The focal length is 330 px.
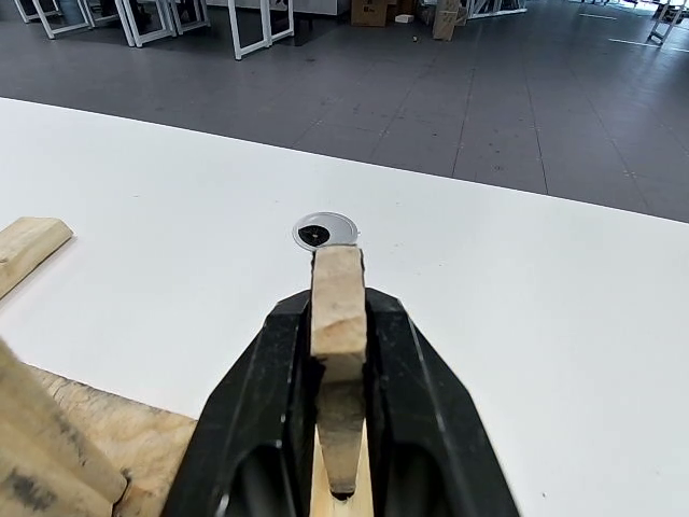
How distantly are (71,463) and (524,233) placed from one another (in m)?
0.303

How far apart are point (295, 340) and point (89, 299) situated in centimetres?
21.3

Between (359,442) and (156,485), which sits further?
(156,485)

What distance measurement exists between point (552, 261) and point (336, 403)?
24.1cm

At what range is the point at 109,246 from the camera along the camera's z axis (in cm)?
24.5

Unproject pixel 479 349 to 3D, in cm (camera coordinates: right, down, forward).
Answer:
(8.3, 4.4, 19.9)

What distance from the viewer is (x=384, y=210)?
0.282 metres

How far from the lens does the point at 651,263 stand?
25.0cm

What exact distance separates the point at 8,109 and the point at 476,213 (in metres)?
0.569

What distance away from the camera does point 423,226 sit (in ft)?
0.887

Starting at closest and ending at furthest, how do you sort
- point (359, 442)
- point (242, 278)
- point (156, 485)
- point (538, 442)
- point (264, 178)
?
point (359, 442) → point (156, 485) → point (538, 442) → point (242, 278) → point (264, 178)

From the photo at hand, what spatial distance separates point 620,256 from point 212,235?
318 mm

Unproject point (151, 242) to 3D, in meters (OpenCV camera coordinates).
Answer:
(-0.145, -0.026, 0.249)

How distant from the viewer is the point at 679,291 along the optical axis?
233 mm

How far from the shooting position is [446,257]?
248 millimetres

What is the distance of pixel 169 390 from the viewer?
171mm

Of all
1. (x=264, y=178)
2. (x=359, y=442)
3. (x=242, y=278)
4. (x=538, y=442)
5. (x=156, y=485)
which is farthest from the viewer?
(x=264, y=178)

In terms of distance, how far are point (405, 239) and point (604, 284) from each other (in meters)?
0.145

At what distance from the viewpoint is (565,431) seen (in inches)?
6.69

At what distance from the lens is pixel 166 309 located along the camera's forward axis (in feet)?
0.681

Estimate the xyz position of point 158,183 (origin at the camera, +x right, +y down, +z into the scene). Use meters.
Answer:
(-0.168, -0.086, 0.299)

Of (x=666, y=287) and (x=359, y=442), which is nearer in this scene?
(x=359, y=442)

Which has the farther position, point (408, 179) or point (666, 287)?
point (408, 179)
